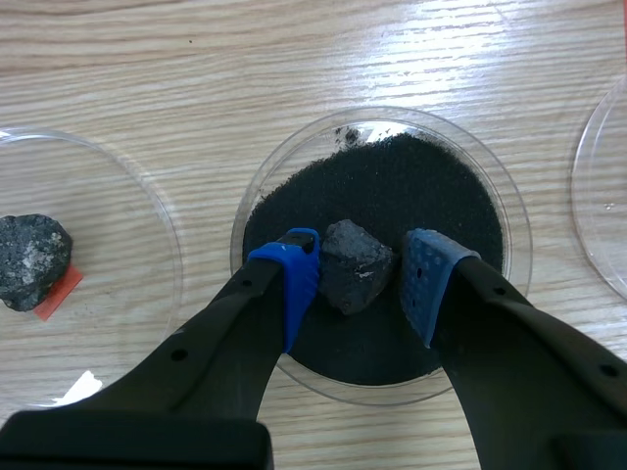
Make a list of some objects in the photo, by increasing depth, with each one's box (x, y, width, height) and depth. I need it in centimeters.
1. black powder: [243, 134, 261, 252]; 13.2 cm
2. clear petri dish: [230, 107, 302, 298]; 13.3 cm
3. clear petri dish: [571, 76, 56, 223]; 13.3 cm
4. red paper piece: [34, 264, 49, 57]; 13.4 cm
5. clear petri dish: [0, 128, 182, 285]; 13.5 cm

